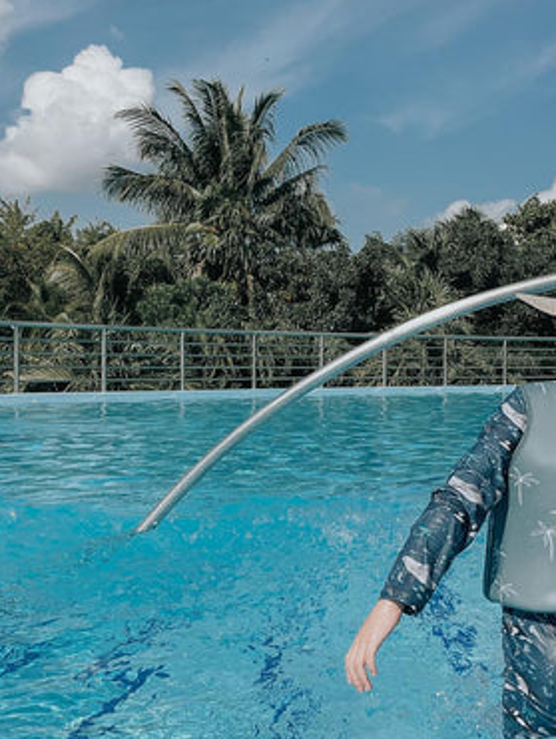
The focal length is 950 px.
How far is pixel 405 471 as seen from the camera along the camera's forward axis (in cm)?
866

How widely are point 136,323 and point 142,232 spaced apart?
2.15 metres

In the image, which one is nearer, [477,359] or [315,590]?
[315,590]

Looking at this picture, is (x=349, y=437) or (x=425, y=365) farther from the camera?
(x=425, y=365)

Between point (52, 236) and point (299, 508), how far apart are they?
22638 millimetres

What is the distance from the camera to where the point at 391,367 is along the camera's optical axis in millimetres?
21819

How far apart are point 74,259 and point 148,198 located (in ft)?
8.16

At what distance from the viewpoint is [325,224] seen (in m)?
23.8

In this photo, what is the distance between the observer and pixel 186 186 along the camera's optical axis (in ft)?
76.8

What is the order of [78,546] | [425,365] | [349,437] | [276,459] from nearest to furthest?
[78,546] < [276,459] < [349,437] < [425,365]

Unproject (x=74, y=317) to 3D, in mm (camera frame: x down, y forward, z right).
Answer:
(-1206, 22789, -4749)

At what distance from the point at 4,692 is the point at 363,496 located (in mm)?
4295

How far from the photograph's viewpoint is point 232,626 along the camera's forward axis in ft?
13.8

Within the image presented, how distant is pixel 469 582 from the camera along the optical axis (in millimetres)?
5007

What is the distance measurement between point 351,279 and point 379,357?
10.4 feet

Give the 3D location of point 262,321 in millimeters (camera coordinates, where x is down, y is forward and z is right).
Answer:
(-1107, 22230, -355)

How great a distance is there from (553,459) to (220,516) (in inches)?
191

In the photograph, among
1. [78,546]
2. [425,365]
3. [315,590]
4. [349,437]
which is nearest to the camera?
[315,590]

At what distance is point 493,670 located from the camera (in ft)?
11.8

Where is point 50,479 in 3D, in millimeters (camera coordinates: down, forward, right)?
(910, 7994, -1871)

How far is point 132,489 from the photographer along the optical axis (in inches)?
295

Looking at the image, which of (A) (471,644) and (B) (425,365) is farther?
(B) (425,365)

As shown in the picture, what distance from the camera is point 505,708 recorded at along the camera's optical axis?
7.02 ft
